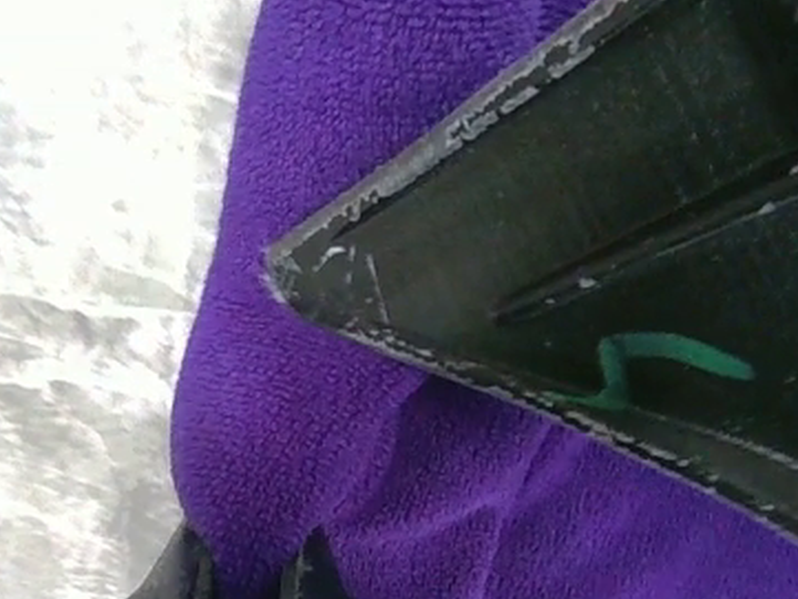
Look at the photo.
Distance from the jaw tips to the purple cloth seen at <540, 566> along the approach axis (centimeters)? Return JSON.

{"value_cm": 0.5}

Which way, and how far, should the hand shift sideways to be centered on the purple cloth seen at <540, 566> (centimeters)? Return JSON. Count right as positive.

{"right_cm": 5.4}

